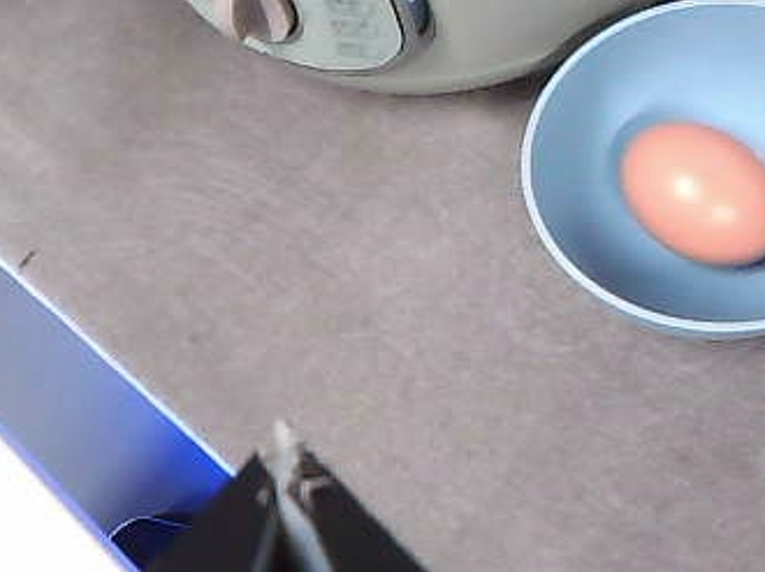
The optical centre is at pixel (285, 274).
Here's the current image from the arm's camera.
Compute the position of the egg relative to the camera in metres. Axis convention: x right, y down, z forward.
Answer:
0.141, -0.027, 0.354
